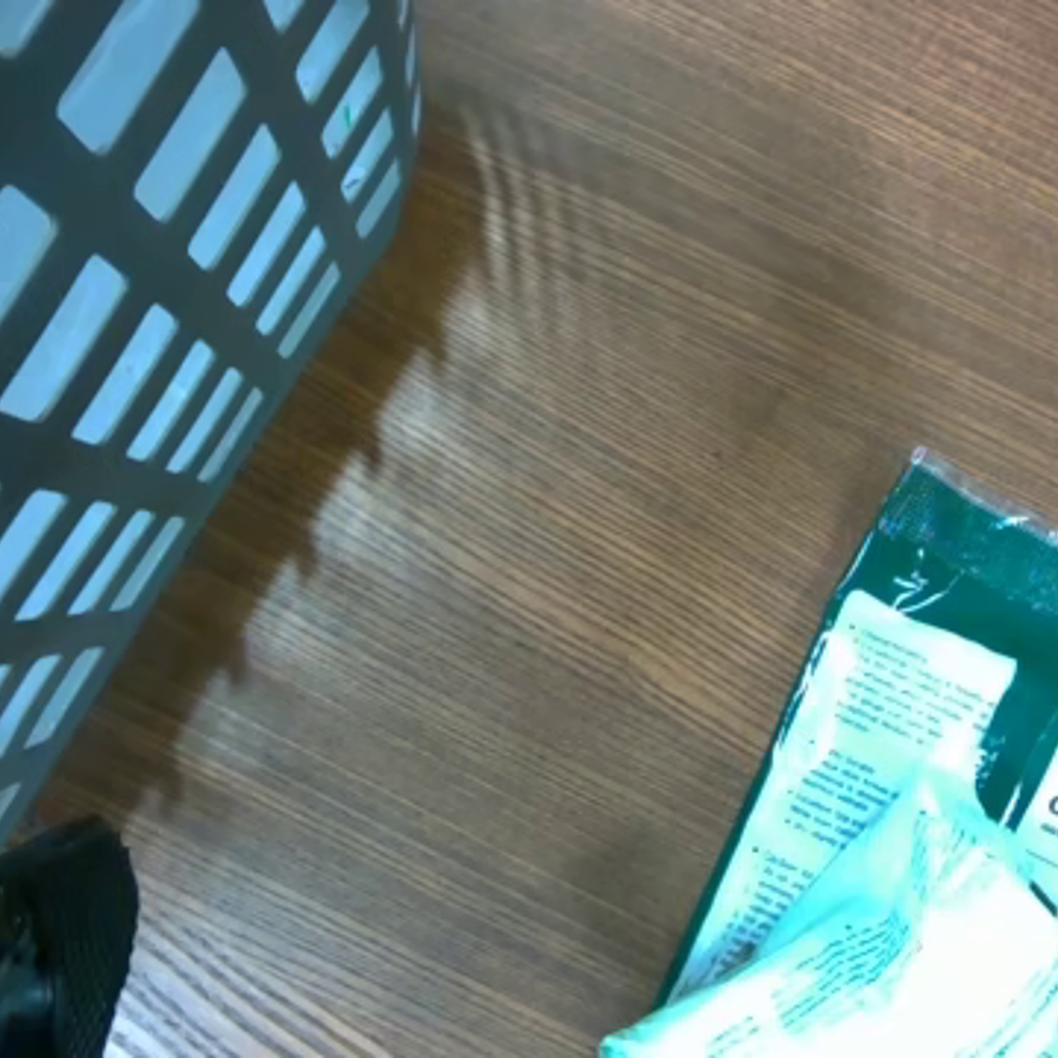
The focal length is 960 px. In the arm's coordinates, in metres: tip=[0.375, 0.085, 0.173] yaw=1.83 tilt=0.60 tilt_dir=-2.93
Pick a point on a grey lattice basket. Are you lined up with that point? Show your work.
Grey lattice basket: pixel (45, 201)
Where the gripper would land, going straight down: (605, 735)
Gap right in the image ≈ -0.075 m
Gap up in the image ≈ 0.078 m
Image right, in the arm's axes = (cos(yaw), sin(yaw)) = (cos(1.83), sin(1.83)) = (-0.256, 0.967)
Image up, in the arm's axes = (-sin(yaw), cos(yaw)) = (-0.967, -0.256)
Move = gap right × image right + gap up × image up = -0.075 × (-0.256, 0.967) + 0.078 × (-0.967, -0.256) = (-0.056, -0.092) m
Target = tip + move = (0.375, 0.085) + (-0.056, -0.092) = (0.319, -0.007) m
Distance to move = √((-0.056)² + (-0.092)²) = 0.108 m
Lined up (within 0.02 m)? 0.108 ≥ 0.02, so no
